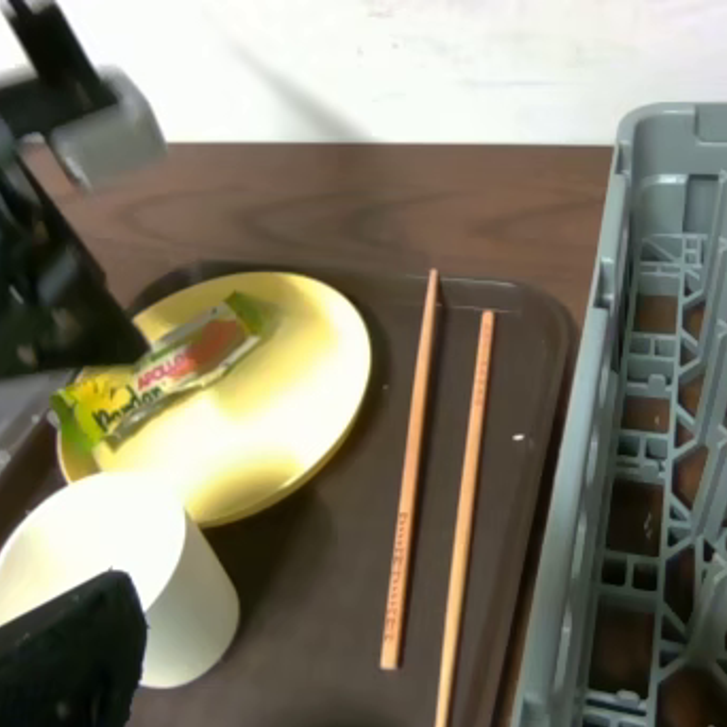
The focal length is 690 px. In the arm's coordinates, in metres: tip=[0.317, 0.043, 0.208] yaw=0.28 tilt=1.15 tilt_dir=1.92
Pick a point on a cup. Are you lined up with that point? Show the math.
Cup: at (113, 521)
Where the gripper would land, going straight down: below the image
Error right in the image ≈ -0.171 m
Error up in the image ≈ 0.107 m
Image right, in the arm's axes = (cos(yaw), sin(yaw)) = (cos(0.28), sin(0.28)) = (0.961, 0.276)
Image up, in the arm's axes = (-sin(yaw), cos(yaw)) = (-0.276, 0.961)
Move = error right × image right + error up × image up = -0.171 × (0.961, 0.276) + 0.107 × (-0.276, 0.961) = (-0.194, 0.056) m
Goal = tip + move = (0.317, 0.043) + (-0.194, 0.056) = (0.123, 0.099) m
Length of the move = √((-0.194)² + 0.056²) = 0.202 m
Lined up (within 0.02 m)? 0.202 ≥ 0.02, so no
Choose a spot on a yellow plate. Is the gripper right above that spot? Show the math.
Yellow plate: at (241, 443)
Where the gripper would land, going straight down: below the image
Error right in the image ≈ -0.163 m
Error up in the image ≈ 0.195 m
Image right, in the arm's axes = (cos(yaw), sin(yaw)) = (cos(0.28), sin(0.28)) = (0.961, 0.276)
Image up, in the arm's axes = (-sin(yaw), cos(yaw)) = (-0.276, 0.961)
Move = error right × image right + error up × image up = -0.163 × (0.961, 0.276) + 0.195 × (-0.276, 0.961) = (-0.210, 0.142) m
Goal = tip + move = (0.317, 0.043) + (-0.210, 0.142) = (0.107, 0.185) m
Length of the move = √((-0.210)² + 0.142²) = 0.254 m
Lined up (within 0.02 m)? 0.254 ≥ 0.02, so no
